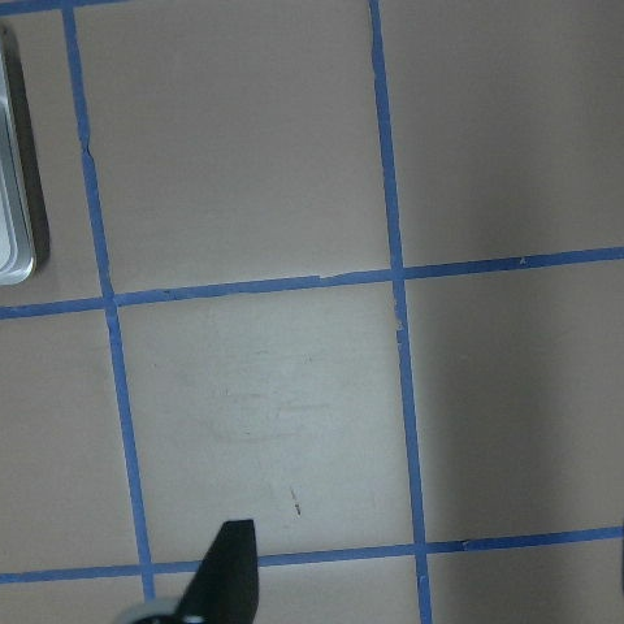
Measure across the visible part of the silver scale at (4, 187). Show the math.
Physical span ≈ 20.1 cm
Opposite edges: (8, 33), (8, 284)
Span in the image = 284 − 33 = 251 px
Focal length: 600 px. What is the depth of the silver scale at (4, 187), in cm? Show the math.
Depth = focal length × physical span / span in the image = 600 × 20.1 / 251 = 48.0 cm
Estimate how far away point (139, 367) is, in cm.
50.9
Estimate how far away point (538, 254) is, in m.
0.49
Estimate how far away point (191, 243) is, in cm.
49.6
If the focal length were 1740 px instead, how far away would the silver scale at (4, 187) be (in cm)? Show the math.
Depth = focal length × physical span / span in the image = 1740 × 20.1 / 251 = 139.3 cm
